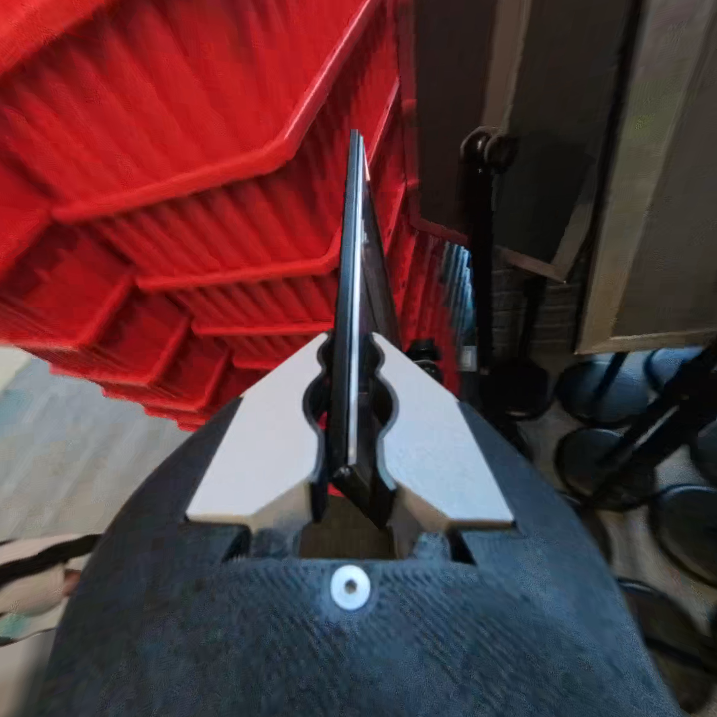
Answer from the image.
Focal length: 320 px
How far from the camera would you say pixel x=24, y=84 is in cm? 21.3 cm
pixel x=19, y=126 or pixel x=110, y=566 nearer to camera pixel x=110, y=566
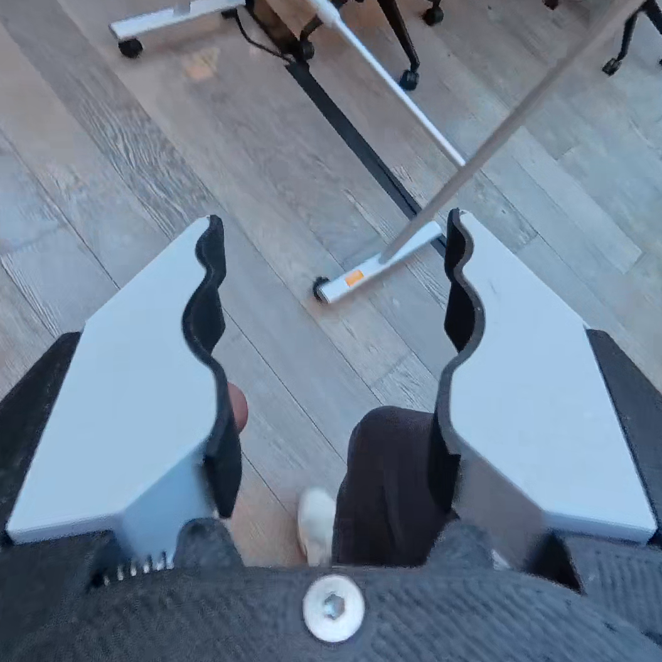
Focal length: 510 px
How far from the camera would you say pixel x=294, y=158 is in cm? 144.6 cm
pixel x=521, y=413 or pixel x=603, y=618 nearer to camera pixel x=603, y=618
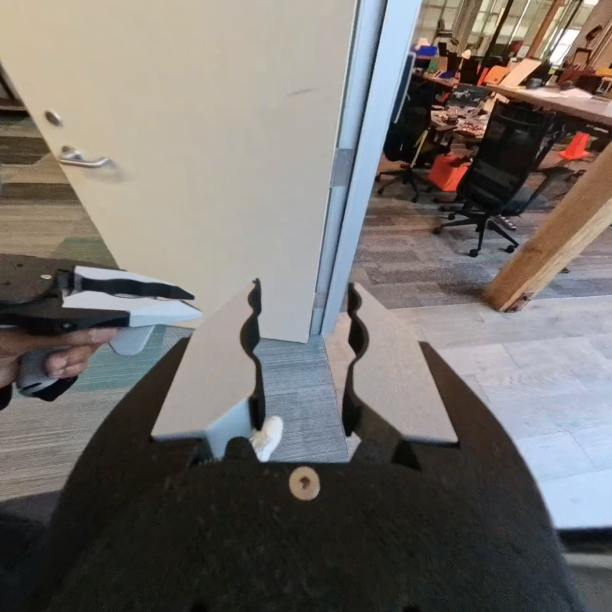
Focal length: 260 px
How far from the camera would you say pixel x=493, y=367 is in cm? 146.8 cm
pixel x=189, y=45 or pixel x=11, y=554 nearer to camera pixel x=11, y=554
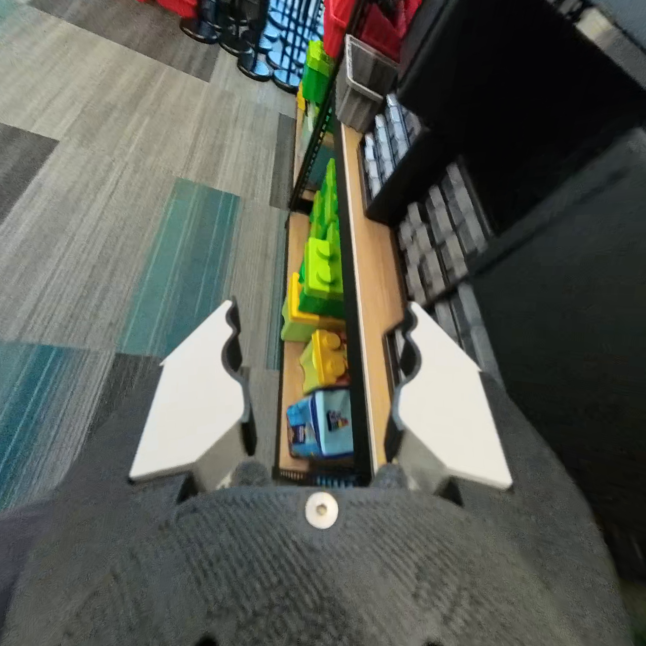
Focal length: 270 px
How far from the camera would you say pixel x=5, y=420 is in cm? 76.9 cm
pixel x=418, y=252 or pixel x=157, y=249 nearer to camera pixel x=418, y=252
